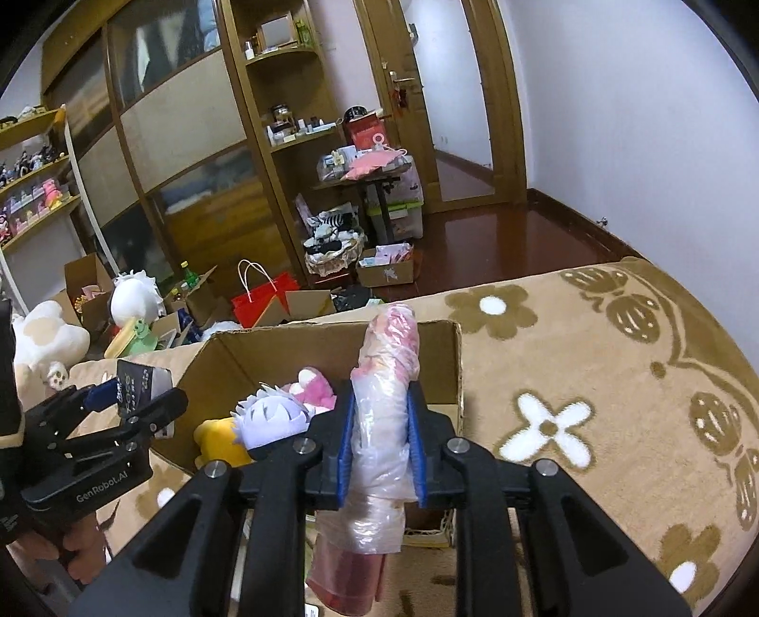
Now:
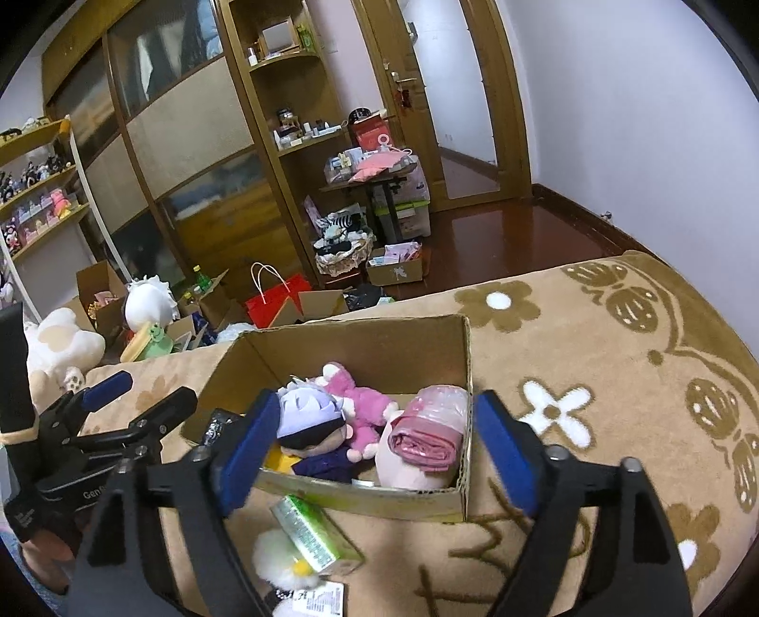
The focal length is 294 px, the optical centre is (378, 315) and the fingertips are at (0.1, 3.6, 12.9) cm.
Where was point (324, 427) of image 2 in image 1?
[294, 440]
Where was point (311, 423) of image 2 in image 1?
[279, 435]
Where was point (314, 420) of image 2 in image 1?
[282, 432]
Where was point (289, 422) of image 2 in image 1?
[256, 434]
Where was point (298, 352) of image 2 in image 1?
[274, 356]
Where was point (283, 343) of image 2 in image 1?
[258, 345]
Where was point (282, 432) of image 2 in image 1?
[250, 444]
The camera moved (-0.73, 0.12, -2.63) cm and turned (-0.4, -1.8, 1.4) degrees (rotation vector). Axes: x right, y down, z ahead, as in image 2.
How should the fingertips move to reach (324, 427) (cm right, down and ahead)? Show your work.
Match in image 1: (294, 440)
Lens distortion: too large to triangulate
Estimated depth ~ 23.1 cm
Right of the camera ~ -4.6 cm
Down from the camera ~ 9.4 cm
Offset = (right, down, depth) - fingertips = (-4.6, 9.4, 23.1) - (0.1, 3.6, 12.9) = (-4.7, 5.8, 10.2) cm
Would the fingertips close on that exact spot? no
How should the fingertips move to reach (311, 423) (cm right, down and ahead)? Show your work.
Match in image 1: (279, 435)
Lens distortion: too large to triangulate
Estimated depth ~ 23.0 cm
Right of the camera ~ -5.6 cm
Down from the camera ~ 9.1 cm
Offset = (right, down, depth) - fingertips = (-5.6, 9.1, 23.0) - (0.1, 3.6, 12.9) = (-5.7, 5.5, 10.1) cm
Would the fingertips close on that exact spot? no
